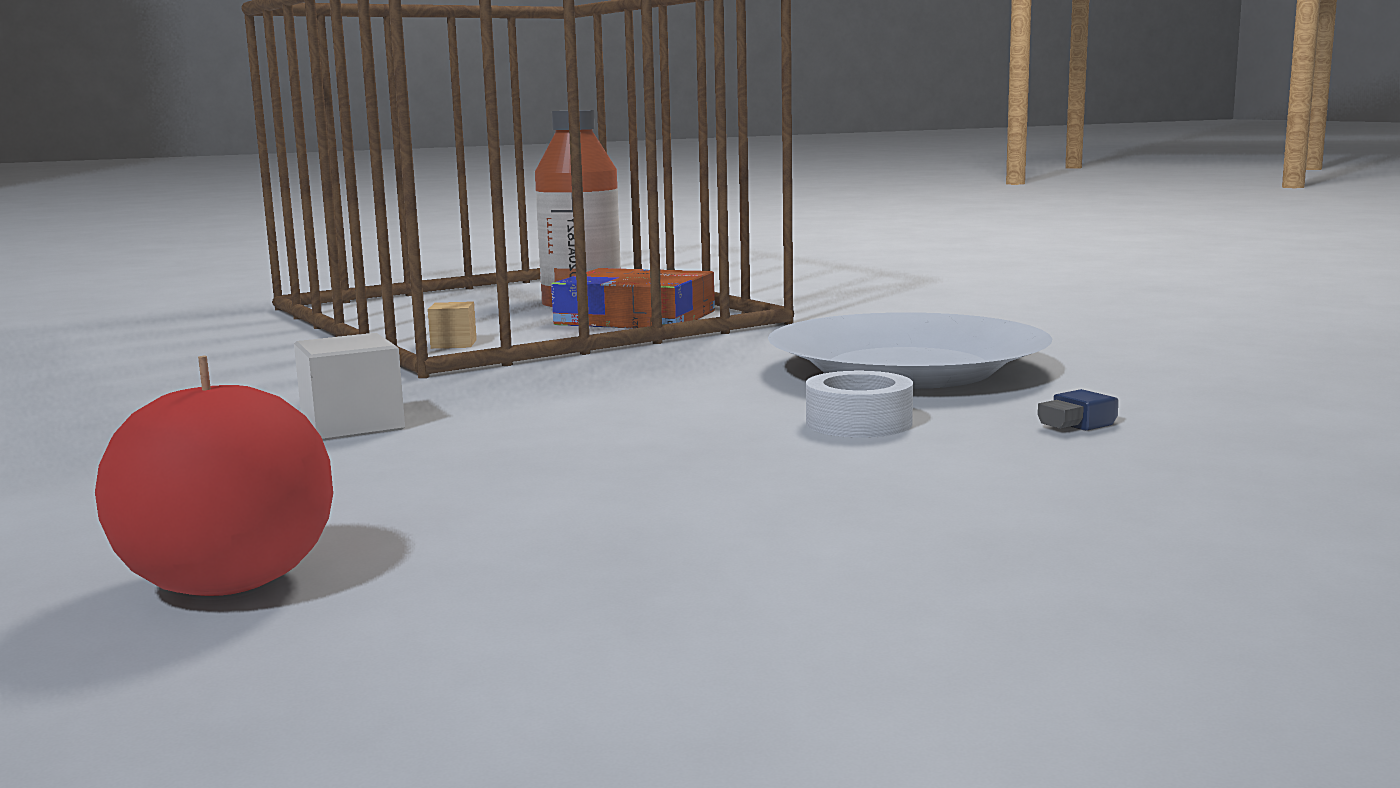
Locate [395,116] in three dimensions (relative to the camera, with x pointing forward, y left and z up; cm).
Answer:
(93.9, 22.6, 20.6)

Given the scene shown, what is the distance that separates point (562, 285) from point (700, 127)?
148 millimetres

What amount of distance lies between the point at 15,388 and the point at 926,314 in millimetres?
506

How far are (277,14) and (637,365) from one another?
40.1 centimetres

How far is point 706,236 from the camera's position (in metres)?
0.88

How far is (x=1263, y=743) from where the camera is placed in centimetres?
28.7

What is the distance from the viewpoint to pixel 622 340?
2.443 feet

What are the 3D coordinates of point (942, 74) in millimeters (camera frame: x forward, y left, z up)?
(4301, -823, 1085)

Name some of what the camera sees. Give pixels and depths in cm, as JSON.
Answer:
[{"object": "plug", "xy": [1079, 410], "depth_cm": 54.4}]

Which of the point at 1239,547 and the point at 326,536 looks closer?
the point at 1239,547

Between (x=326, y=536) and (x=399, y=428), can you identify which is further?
(x=399, y=428)

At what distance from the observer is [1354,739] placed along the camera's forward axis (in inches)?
11.32

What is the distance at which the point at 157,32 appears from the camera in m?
3.60

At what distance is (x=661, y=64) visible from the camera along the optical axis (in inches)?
35.12

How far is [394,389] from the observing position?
0.57 meters

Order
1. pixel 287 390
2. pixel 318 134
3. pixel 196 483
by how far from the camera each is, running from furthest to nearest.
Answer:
1. pixel 318 134
2. pixel 287 390
3. pixel 196 483

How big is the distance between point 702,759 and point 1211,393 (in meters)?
0.41

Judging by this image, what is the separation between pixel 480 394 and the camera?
0.64 metres
